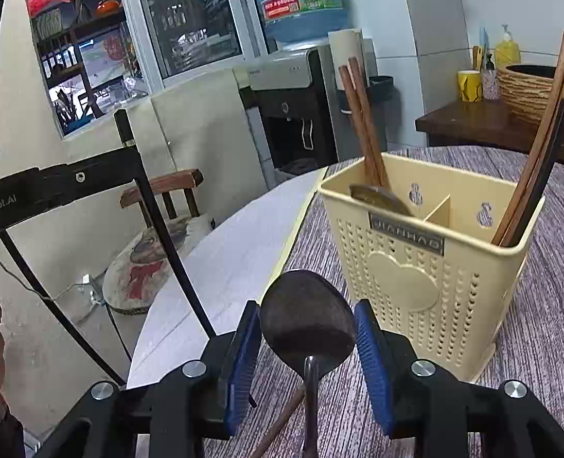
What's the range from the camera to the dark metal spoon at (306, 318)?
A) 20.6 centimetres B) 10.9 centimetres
B) 10.9 centimetres
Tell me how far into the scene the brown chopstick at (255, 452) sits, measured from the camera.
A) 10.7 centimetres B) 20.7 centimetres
B) 20.7 centimetres
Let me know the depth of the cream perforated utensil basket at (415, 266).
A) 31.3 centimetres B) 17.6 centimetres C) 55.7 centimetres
B) 17.6 centimetres
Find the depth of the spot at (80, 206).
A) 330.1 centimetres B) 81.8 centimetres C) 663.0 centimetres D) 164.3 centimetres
B) 81.8 centimetres
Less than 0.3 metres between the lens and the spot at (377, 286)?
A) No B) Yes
B) Yes
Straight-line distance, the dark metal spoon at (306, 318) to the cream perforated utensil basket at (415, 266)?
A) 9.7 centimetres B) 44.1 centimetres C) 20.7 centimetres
A) 9.7 centimetres
